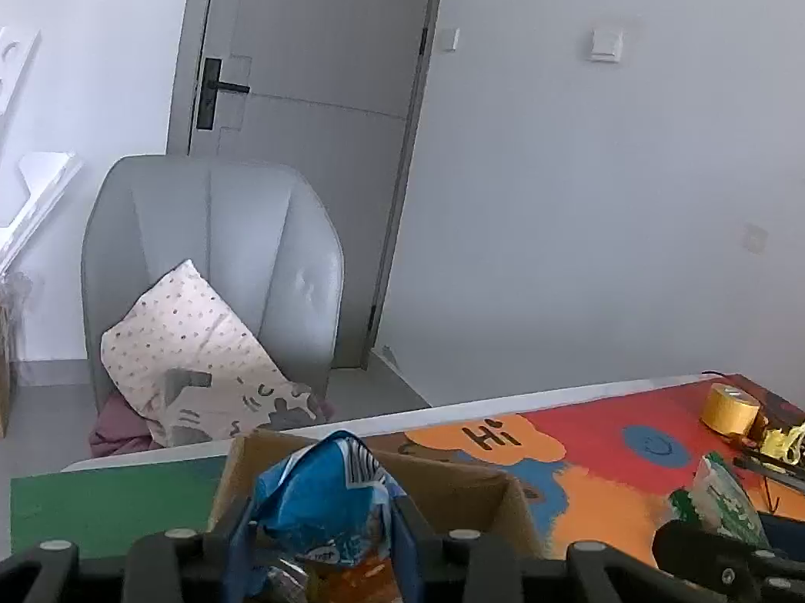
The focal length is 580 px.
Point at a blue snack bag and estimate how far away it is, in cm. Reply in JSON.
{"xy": [327, 502], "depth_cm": 14.3}
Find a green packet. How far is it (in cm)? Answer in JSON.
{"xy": [716, 502], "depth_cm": 18.2}
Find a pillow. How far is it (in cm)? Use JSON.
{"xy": [182, 325], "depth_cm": 95.8}
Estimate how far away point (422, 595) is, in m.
0.100
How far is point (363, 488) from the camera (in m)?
0.146
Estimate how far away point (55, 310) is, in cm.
174.4
